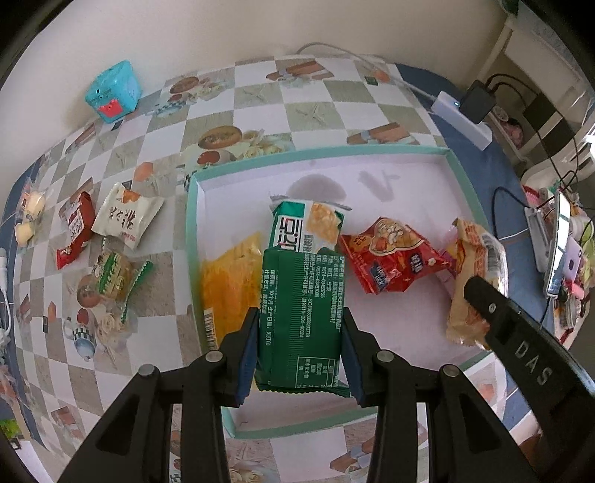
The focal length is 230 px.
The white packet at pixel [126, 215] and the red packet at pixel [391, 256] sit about 10 inches from each other.
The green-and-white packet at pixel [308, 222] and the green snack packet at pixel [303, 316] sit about 4 inches from each other.
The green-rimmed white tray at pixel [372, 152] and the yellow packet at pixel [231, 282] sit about 7 inches from each other.
